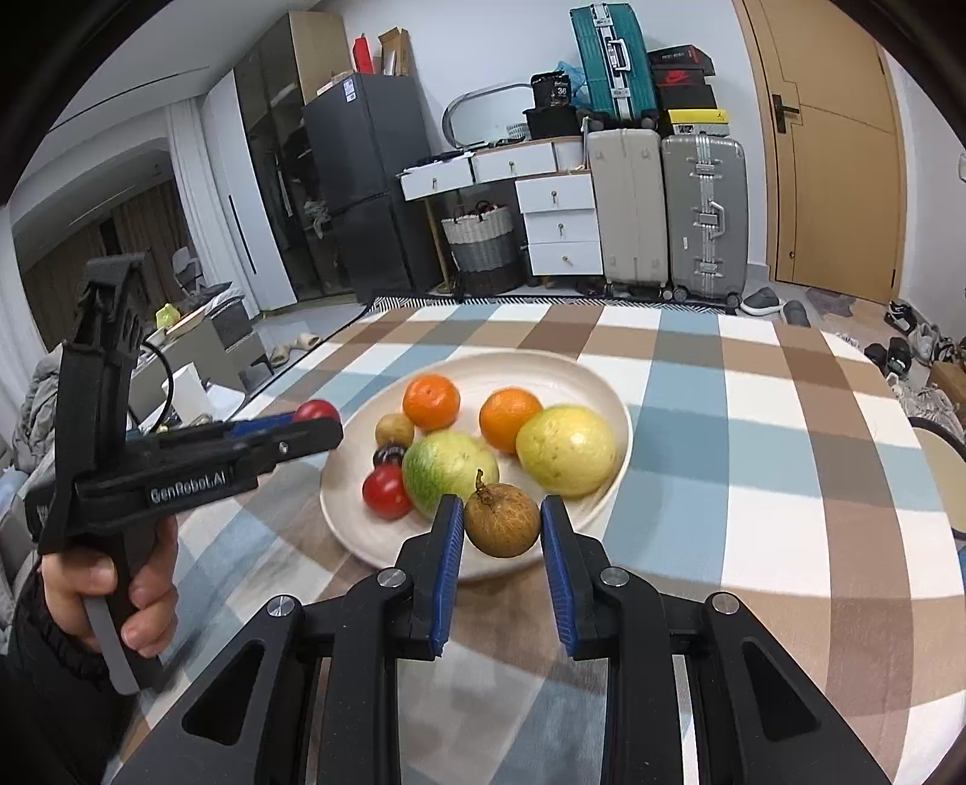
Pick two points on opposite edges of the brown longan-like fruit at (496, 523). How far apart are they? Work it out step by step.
Physical span: about 2.6 cm
Endpoints: (481, 551), (516, 487)
Span in pixels = sqrt((516 - 481)^2 + (551 - 487)^2) = 73 px
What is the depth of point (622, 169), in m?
1.324
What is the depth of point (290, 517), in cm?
25.2
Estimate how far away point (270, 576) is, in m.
0.208
